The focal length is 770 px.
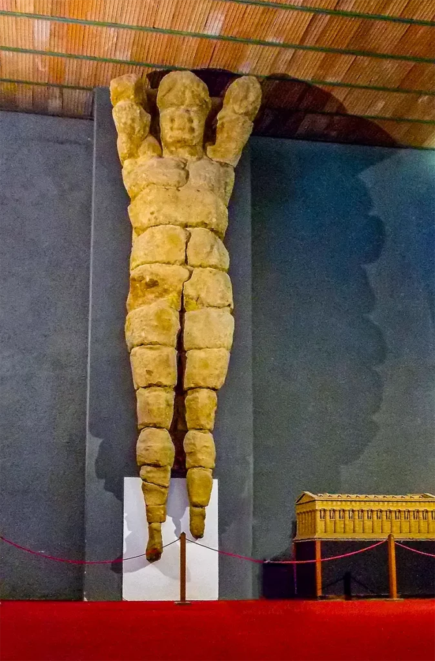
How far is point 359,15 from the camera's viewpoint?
6.36 meters

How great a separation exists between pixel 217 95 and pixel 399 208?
223 centimetres

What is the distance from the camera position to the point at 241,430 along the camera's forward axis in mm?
6523

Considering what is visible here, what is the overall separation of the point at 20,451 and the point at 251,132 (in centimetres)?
352

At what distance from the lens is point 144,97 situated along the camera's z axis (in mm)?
6582

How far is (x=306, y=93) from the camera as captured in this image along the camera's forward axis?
713 centimetres

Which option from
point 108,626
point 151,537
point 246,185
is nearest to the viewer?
point 108,626

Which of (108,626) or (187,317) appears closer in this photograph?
(108,626)

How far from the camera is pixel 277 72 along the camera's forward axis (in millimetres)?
6867

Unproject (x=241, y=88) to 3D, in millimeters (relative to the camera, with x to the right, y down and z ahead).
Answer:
(202, -2076, 6594)

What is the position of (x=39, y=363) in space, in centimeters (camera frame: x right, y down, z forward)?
(-156, 28, 671)

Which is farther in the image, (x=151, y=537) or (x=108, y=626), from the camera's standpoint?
(x=151, y=537)

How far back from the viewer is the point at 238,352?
6695 mm

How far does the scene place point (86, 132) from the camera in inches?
286

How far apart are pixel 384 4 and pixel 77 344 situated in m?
3.86

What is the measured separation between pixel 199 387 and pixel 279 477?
132 cm

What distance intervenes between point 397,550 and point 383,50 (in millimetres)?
4420

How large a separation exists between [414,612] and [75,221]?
14.4ft

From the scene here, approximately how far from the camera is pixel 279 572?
6.67 metres

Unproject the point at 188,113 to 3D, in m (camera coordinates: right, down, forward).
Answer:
(-0.24, -1.84, 6.52)

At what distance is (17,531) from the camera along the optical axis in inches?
250

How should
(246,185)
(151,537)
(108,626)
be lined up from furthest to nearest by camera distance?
1. (246,185)
2. (151,537)
3. (108,626)
